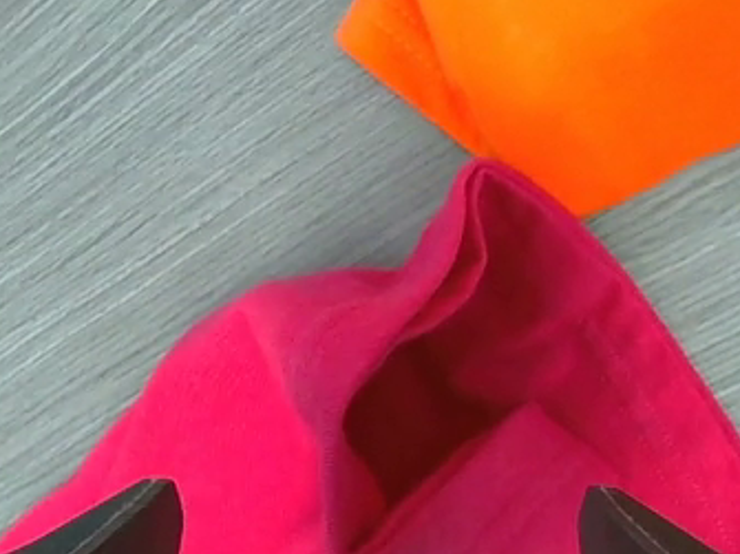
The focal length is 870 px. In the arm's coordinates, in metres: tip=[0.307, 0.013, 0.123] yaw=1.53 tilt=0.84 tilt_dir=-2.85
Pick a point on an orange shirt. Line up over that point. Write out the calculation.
Orange shirt: pixel (696, 7)
Going straight down, the gripper lands at: (477, 451)
Error right in the picture ≈ 0.048 m
Error up in the picture ≈ 0.102 m
Picture right, in the arm's axes = (cos(yaw), sin(yaw)) = (cos(1.53), sin(1.53)) = (0.041, 0.999)
Picture up, in the arm's axes = (-sin(yaw), cos(yaw)) = (-0.999, 0.041)
Move = error right × picture right + error up × picture up = 0.048 × (0.041, 0.999) + 0.102 × (-0.999, 0.041) = (-0.100, 0.052) m
New position = tip + move = (0.307, 0.013) + (-0.100, 0.052) = (0.207, 0.065) m
Distance to move = √((-0.100)² + 0.052²) = 0.113 m
Lined up before moving (within 0.02 m)? 0.113 ≥ 0.02, so no
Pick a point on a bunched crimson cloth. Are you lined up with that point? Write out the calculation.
Bunched crimson cloth: pixel (453, 515)
Going straight down, the gripper lands at: (477, 451)
Error right in the picture ≈ -0.004 m
Error up in the picture ≈ -0.015 m
Picture right, in the arm's axes = (cos(yaw), sin(yaw)) = (cos(1.53), sin(1.53)) = (0.041, 0.999)
Picture up, in the arm's axes = (-sin(yaw), cos(yaw)) = (-0.999, 0.041)
Move = error right × picture right + error up × picture up = -0.004 × (0.041, 0.999) + (-0.015) × (-0.999, 0.041) = (0.015, -0.005) m
New position = tip + move = (0.307, 0.013) + (0.015, -0.005) = (0.322, 0.008) m
Distance to move = √(0.015² + (-0.005)²) = 0.016 m
Lined up (within 0.02 m)? 0.016 < 0.02, so yes
